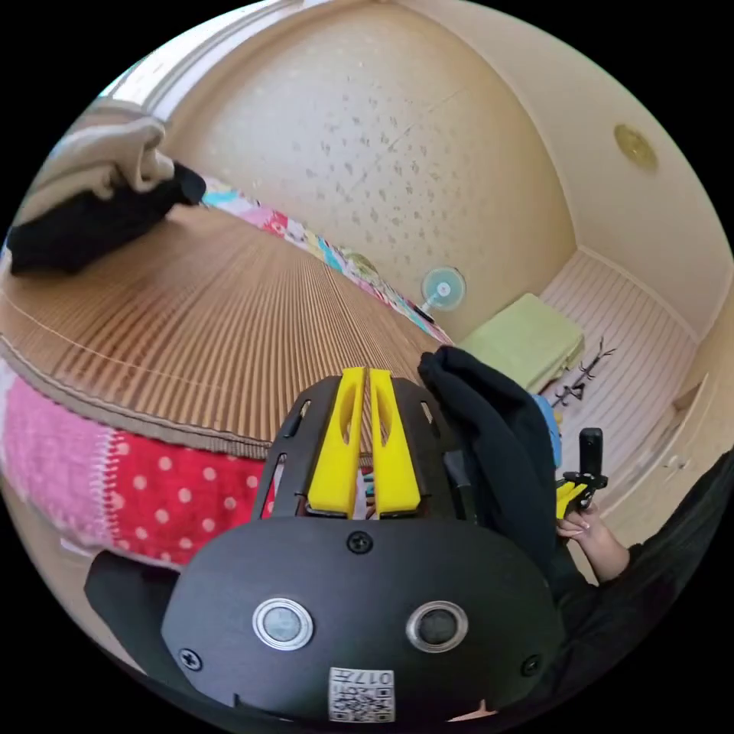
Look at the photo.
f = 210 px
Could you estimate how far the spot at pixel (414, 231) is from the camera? roughly 166 cm
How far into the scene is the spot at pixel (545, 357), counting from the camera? roughly 198 cm
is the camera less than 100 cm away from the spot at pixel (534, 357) no
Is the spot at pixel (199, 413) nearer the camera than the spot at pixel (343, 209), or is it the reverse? the spot at pixel (199, 413)
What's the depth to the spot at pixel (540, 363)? roughly 200 cm
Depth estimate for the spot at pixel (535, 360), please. roughly 205 cm
